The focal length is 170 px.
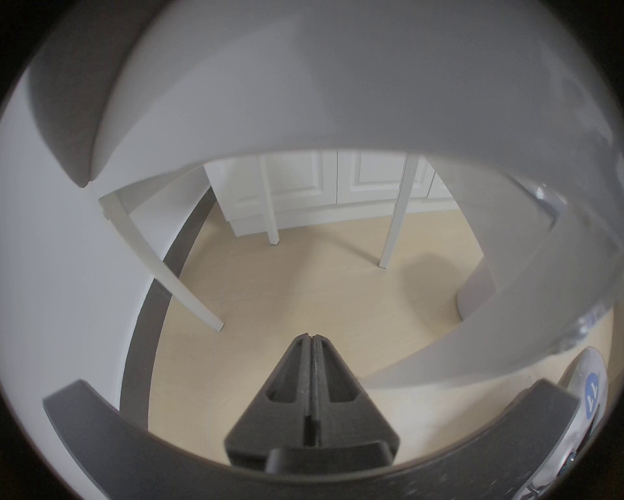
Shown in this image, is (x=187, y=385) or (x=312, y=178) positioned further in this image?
(x=312, y=178)

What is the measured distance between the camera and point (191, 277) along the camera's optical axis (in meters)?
0.51

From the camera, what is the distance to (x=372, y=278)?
0.46 meters

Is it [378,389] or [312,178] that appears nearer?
[378,389]

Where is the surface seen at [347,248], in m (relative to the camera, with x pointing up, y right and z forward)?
(0.009, 0.120, 0.551)

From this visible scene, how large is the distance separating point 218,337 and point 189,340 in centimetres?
9.2

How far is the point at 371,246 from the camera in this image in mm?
551

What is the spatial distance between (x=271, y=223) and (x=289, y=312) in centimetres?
26.9

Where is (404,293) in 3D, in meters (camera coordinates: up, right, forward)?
(-0.115, 0.255, 0.418)

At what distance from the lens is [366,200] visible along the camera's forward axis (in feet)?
1.93

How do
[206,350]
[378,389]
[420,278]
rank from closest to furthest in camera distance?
[378,389] → [206,350] → [420,278]

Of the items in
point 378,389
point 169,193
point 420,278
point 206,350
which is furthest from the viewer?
point 169,193

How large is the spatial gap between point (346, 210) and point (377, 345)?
1.523 ft

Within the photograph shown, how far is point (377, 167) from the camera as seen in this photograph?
0.50 meters

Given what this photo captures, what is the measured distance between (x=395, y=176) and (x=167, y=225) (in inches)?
32.47

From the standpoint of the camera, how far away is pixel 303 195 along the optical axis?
547mm

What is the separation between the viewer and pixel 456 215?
2.136 ft

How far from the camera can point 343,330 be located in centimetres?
36.6

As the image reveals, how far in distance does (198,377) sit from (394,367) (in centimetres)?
44.2

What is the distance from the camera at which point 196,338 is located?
0.36 metres

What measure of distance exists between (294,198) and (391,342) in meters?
0.50

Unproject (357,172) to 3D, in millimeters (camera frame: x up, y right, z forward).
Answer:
(255, 150, 511)

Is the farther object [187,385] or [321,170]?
[321,170]
